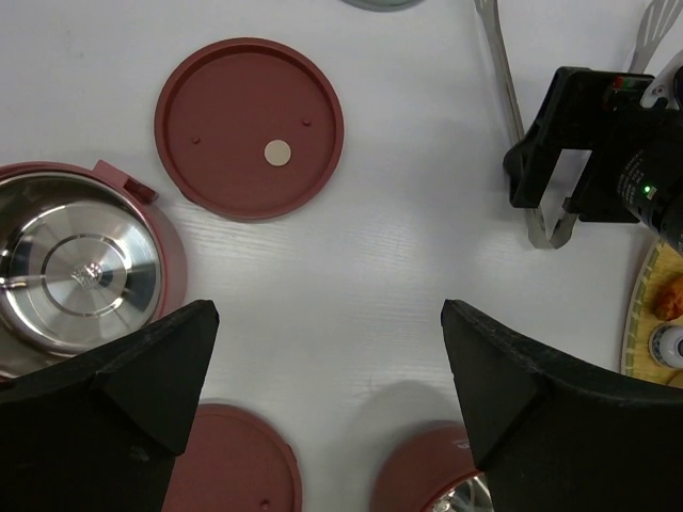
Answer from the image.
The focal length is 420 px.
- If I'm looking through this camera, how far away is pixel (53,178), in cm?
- 27.0 centimetres
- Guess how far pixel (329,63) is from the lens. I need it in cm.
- 34.9 centimetres
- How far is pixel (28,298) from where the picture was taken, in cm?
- 29.8 centimetres
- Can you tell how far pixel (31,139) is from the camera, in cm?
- 31.0 centimetres
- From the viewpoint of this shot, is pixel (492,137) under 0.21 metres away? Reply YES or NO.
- NO
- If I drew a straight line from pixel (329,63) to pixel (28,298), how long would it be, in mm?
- 294 millimetres
